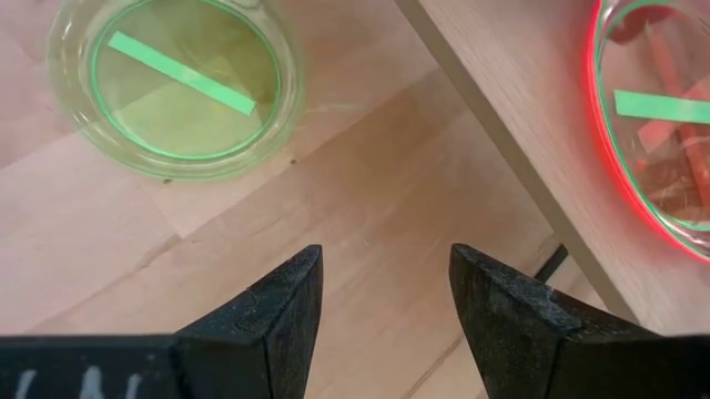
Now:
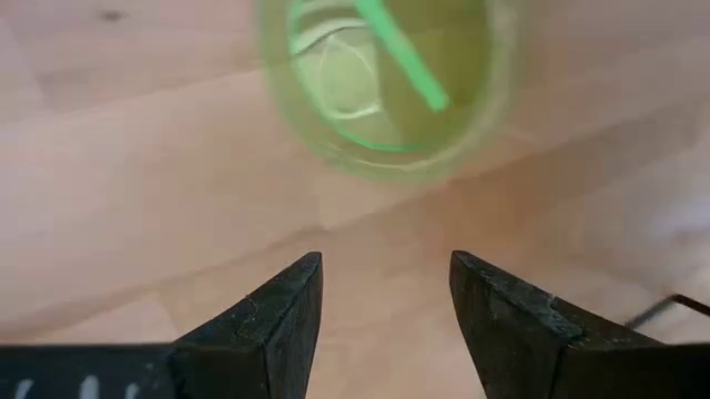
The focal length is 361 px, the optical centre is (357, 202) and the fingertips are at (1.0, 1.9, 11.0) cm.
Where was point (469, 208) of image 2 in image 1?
[321, 179]
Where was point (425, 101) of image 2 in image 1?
[234, 109]
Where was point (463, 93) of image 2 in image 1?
[268, 94]
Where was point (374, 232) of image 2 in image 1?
[232, 225]
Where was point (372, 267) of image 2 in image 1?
[244, 258]
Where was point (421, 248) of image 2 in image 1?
[287, 226]
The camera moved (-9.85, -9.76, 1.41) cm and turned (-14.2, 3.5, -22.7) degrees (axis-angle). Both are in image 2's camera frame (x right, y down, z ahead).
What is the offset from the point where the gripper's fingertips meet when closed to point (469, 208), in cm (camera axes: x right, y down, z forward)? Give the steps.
Same point in image 1: (321, 179)
Lens distortion: small
Corrected for the turn = (321, 179) rotated by (14.2, -3.5, 22.7) degrees = (327, 70)
Disparity in x = 327 - 469 = -142 px
Pixels from centre = 327 - 357 = -30 px
Depth = (focal length * move right - pixels from centre * move ahead) / disparity = (361 * (-9.85) - (-30) * 1.41) / (-142) = (-3555.85 - (-42.3)) / (-142) = -3513.55 / (-142) = 24.7 cm
Right of the camera = (x - centre x) * depth / focal length = (469 - 357) * 24.7 / 361 = 7.7 cm
Down from the camera = (y - centre y) * depth / focal length = (208 - 202) * 24.7 / 361 = 0.4 cm
Offset = (right, down, depth) - fingertips = (7.7, 0.4, 24.7) - (1.0, 1.9, 11.0) = (6.7, -1.5, 13.7) cm
Would the fingertips close on that exact spot? no
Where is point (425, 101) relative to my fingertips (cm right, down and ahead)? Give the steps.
Same point in image 1: (234, 109)
Lens distortion: small
Corrected for the turn = (234, 109) rotated by (14.2, -3.5, 22.7) degrees = (264, -49)
Disparity in x = 264 - 425 = -161 px
Pixels from centre = 264 - 357 = -93 px
Depth = (focal length * move right - pixels from centre * move ahead) / disparity = (361 * (-9.85) - (-93) * 1.41) / (-161) = (-3555.85 - (-131.13)) / (-161) = -3424.72 / (-161) = 21.3 cm
Right of the camera = (x - centre x) * depth / focal length = (425 - 357) * 21.3 / 361 = 4.0 cm
Down from the camera = (y - centre y) * depth / focal length = (101 - 202) * 21.3 / 361 = -6.0 cm
Offset = (right, down, depth) - fingertips = (4.0, -6.0, 21.3) - (1.0, 1.9, 11.0) = (3.0, -7.9, 10.3) cm
Would the fingertips close on that exact spot? no
